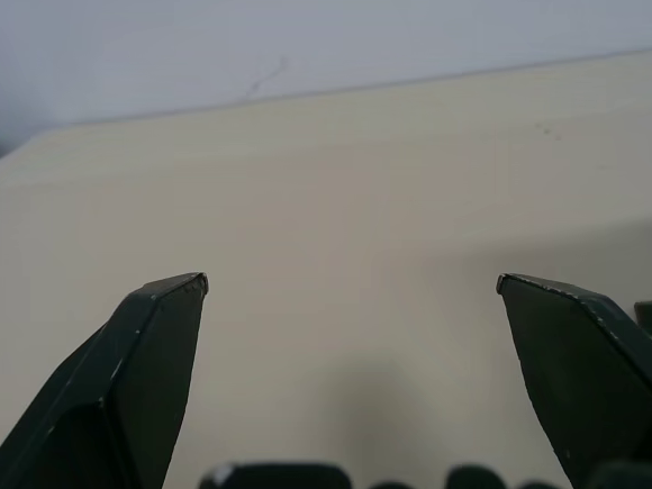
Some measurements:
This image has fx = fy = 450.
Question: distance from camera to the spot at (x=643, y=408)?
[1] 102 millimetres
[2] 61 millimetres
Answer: 2

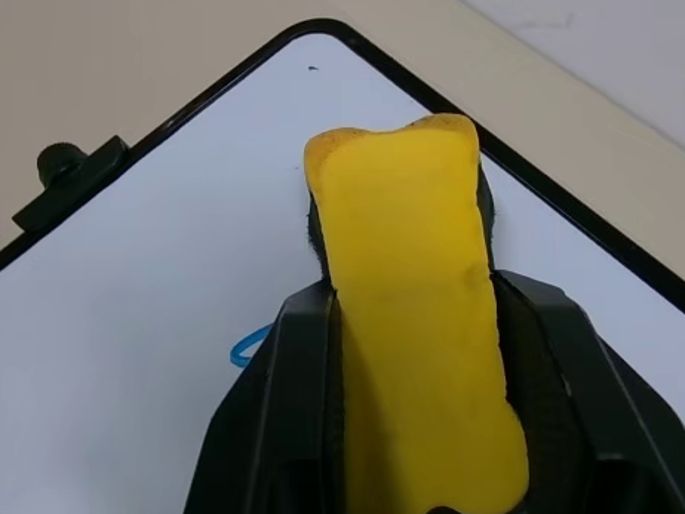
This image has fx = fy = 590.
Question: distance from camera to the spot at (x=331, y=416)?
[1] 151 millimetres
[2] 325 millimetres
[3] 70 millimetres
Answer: 3

